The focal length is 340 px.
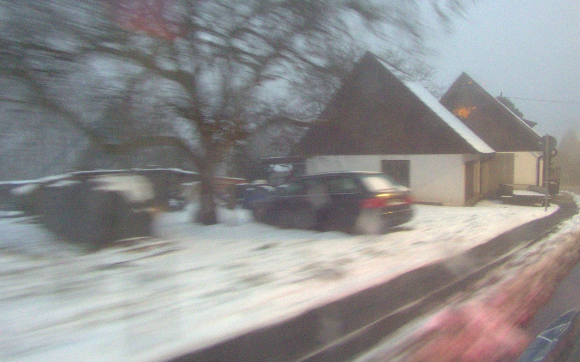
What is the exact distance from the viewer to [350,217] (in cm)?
686

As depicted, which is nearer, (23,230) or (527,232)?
(527,232)

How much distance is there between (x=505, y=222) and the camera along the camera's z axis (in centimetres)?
887

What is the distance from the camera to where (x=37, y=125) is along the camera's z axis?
351 inches

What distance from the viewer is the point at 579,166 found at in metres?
58.5

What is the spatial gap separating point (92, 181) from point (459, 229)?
306 inches

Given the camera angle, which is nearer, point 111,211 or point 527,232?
point 111,211

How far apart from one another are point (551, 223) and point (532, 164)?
1129 centimetres

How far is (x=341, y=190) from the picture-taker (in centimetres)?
711

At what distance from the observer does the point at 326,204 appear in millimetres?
7457

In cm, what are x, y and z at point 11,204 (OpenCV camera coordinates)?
(-1184, 96, 1401)

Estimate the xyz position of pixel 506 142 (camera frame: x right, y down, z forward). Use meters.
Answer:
(12.15, -2.07, 19.60)

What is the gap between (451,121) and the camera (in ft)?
49.5

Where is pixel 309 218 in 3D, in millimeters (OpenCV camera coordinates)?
(429, 811, 7674)

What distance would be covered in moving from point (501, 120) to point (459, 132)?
6.90 meters

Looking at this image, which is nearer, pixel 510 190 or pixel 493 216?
pixel 493 216

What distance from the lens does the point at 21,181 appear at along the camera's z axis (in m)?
18.4

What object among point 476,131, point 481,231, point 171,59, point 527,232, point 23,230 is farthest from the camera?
point 476,131

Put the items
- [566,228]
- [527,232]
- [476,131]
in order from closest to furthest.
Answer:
1. [527,232]
2. [566,228]
3. [476,131]

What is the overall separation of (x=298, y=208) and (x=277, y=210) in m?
0.97

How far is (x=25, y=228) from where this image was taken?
9892mm

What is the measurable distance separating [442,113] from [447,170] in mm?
2530

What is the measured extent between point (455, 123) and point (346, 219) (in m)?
11.1
